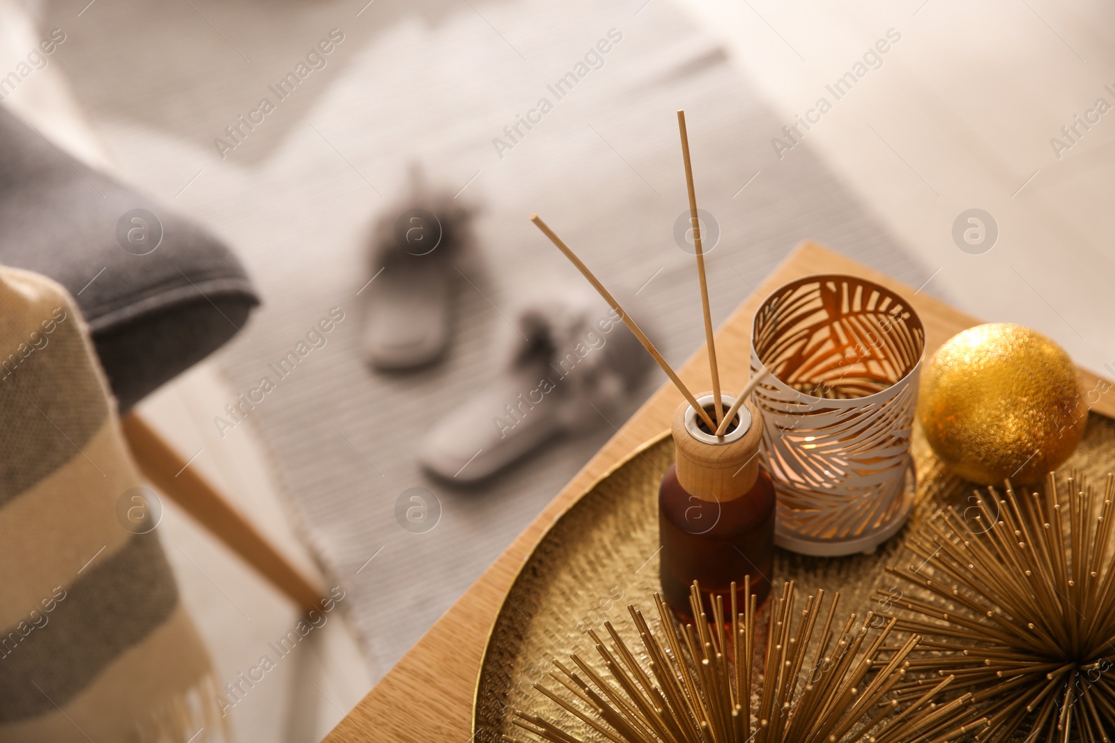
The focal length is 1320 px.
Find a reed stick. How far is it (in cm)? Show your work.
Location: (700, 269)
Endpoints: (680, 109), (718, 434)
Apparent span = √((718 − 680)² + (434 − 109)²) = 327 px
Physical span ≈ 13.9 cm
Distance from the camera = focal length × physical span ÷ apparent span = 1320 × 13.9 ÷ 327 = 56.1 cm
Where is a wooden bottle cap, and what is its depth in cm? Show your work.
Location: (717, 453)
Endpoints: (711, 395), (717, 501)
Apparent span = √((717 − 711)² + (501 − 395)²) = 106 px
Physical span ≈ 4.5 cm
Distance from the camera = focal length × physical span ÷ apparent span = 1320 × 4.5 ÷ 106 = 56.0 cm
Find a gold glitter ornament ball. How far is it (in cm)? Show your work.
Location: (1003, 403)
Endpoints: (923, 372), (1081, 436)
Apparent span = √((1081 − 923)² + (436 − 372)²) = 170 px
Physical span ≈ 8.1 cm
Distance from the camera = focal length × physical span ÷ apparent span = 1320 × 8.1 ÷ 170 = 62.9 cm
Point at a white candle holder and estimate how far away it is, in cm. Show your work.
Location: (839, 411)
Endpoints: (834, 275), (841, 553)
Apparent span = √((841 − 834)² + (553 − 275)²) = 278 px
Physical span ≈ 13.2 cm
Distance from the camera = focal length × physical span ÷ apparent span = 1320 × 13.2 ÷ 278 = 62.7 cm
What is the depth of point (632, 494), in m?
0.70
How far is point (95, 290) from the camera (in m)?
0.82
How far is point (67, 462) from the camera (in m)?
0.73
